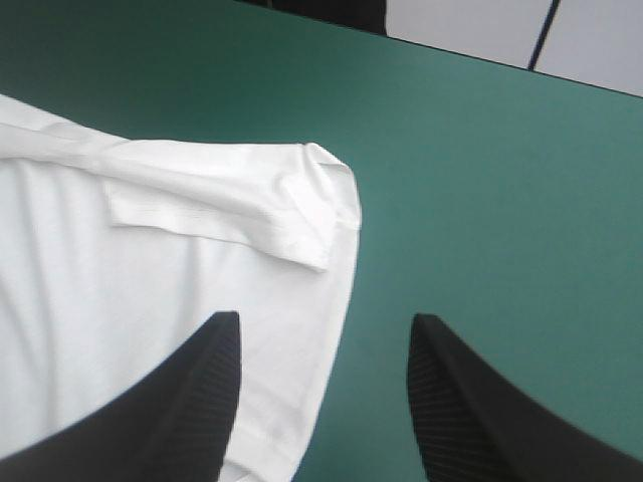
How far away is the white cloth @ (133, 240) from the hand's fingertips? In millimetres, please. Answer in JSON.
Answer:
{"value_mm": 298}
